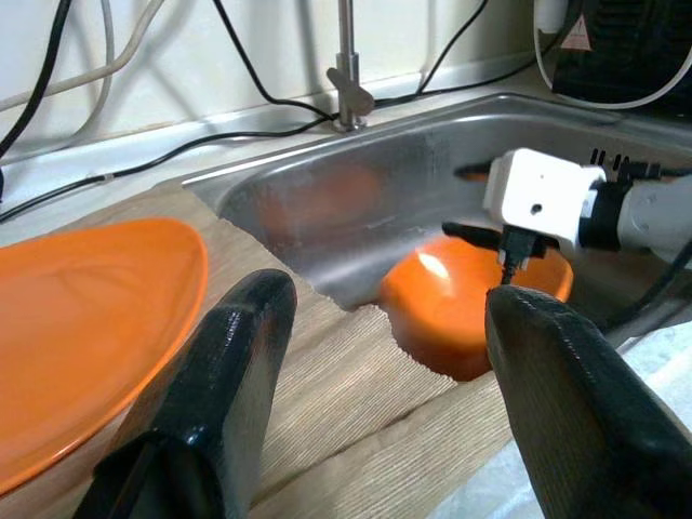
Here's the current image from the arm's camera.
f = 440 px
Prompt: Estimate the camera's range to point (160, 181). Answer in centimetres. Reply in plain English.
Response: The distance between the lens and point (160, 181) is 47.0 cm.

Prompt: Say the depth of point (366, 137). Answer in centimetres. Reply in plain English.
Response: From where the picture was taken, point (366, 137) is about 55.8 cm away.

Prompt: Depth of point (554, 60) from the viewer? Answer in centimetres. Reply in plain English.
Response: Point (554, 60) lies at roughly 65.2 cm from the camera.

Prompt: So how far away from us is point (269, 97) in this picture? Answer in centimetres. Reply in plain English.
Response: Measured from the camera, point (269, 97) is 54.8 cm away.

Prompt: Tell me how far it is between point (160, 181) and point (230, 217). Answer in centimetres. Reply in plain English.
Response: From point (160, 181) to point (230, 217) it is 10.3 cm.

